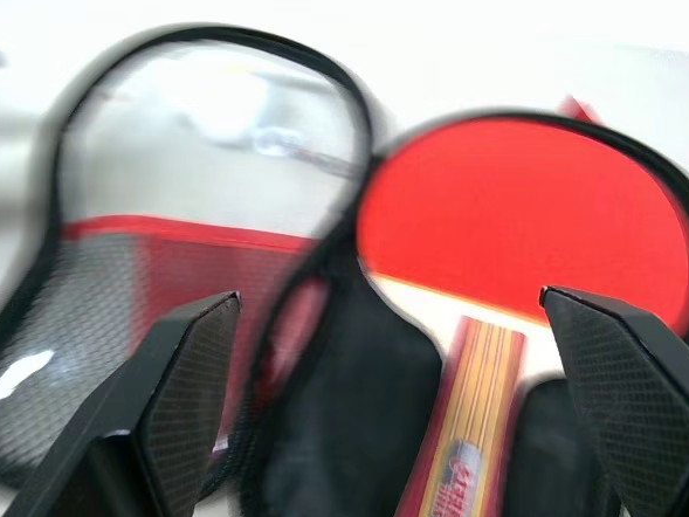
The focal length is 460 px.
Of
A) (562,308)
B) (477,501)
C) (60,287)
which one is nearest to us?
(562,308)

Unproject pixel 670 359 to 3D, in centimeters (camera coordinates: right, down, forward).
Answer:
(4.8, 1.5, 6.6)

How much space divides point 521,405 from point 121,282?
185 mm

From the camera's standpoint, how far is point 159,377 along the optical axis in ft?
0.215

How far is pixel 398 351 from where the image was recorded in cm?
19.0

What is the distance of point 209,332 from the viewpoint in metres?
0.085

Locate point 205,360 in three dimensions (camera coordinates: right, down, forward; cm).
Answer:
(-2.5, 1.9, 8.2)

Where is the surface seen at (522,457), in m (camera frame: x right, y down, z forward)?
(0.062, 0.070, 0.158)

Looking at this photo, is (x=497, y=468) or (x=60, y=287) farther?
(x=60, y=287)

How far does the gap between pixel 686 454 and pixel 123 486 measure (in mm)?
77

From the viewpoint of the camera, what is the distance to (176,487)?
0.222 feet

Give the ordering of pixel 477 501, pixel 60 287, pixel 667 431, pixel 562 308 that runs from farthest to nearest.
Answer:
pixel 60 287
pixel 477 501
pixel 562 308
pixel 667 431

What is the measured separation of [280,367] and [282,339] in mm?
13

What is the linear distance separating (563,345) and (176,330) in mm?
78

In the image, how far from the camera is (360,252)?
22.5 cm

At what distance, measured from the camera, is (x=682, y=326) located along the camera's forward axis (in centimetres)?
19.0

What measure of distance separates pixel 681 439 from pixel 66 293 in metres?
0.236

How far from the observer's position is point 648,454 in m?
0.070

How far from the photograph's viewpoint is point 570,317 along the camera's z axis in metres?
0.093

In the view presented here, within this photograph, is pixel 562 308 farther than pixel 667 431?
Yes

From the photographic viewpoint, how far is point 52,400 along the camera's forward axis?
189 mm

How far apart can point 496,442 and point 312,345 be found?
0.080 m
